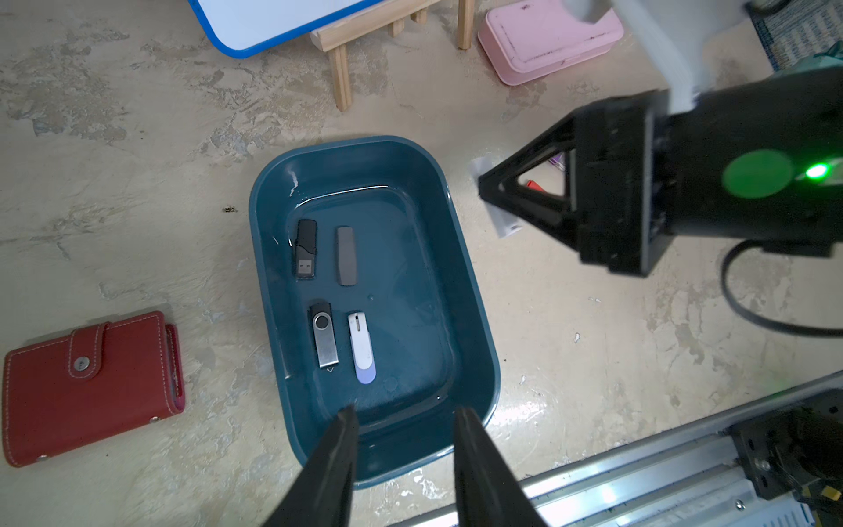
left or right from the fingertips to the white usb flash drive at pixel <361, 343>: left
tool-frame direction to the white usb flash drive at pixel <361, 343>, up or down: down
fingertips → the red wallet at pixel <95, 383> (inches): 10.6
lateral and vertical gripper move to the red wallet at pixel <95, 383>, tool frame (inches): 9.3 left, then 3.6 down
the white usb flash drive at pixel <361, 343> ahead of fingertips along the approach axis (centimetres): 14.5
